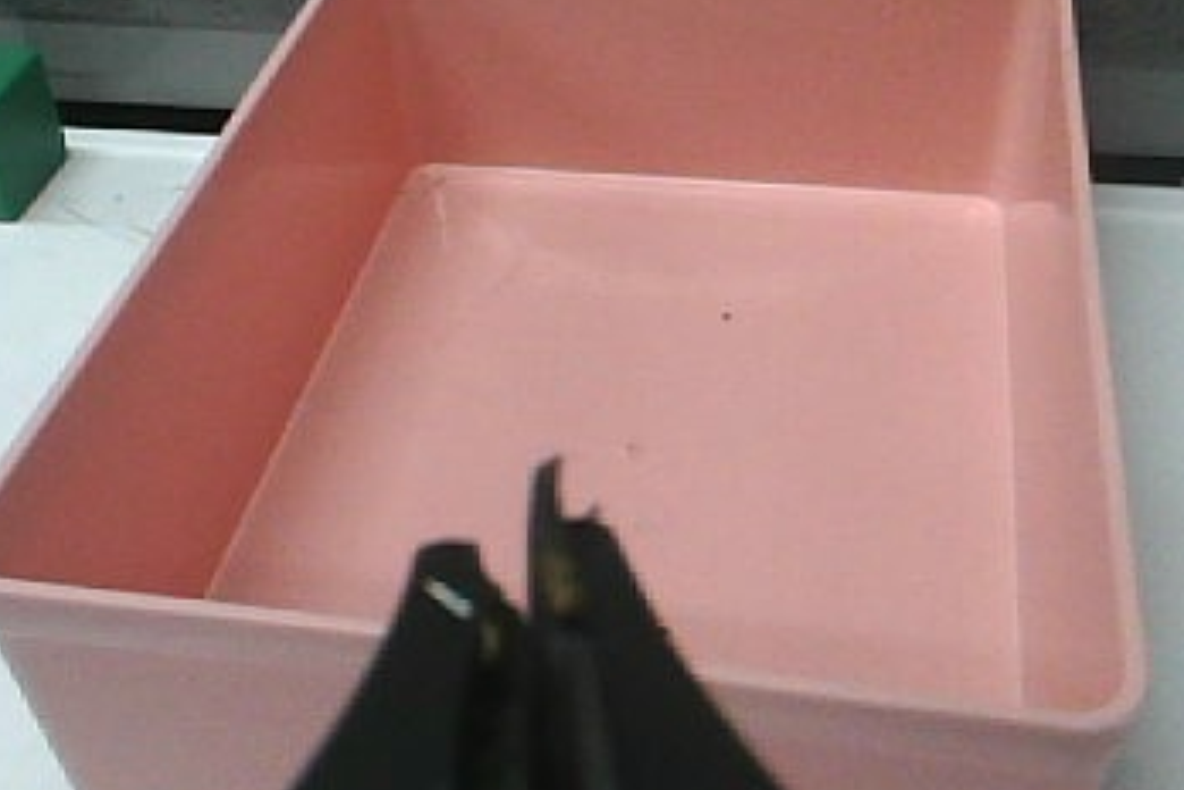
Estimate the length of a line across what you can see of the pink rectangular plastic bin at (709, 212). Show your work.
Physical size ≈ 23.5 cm
Opposite edges: (101, 330), (1119, 470)
Apparent size = √((1119 − 101)² + (470 − 330)²) = 1028 px
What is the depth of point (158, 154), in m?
0.668
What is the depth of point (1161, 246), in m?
0.568
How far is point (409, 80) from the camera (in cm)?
61.3
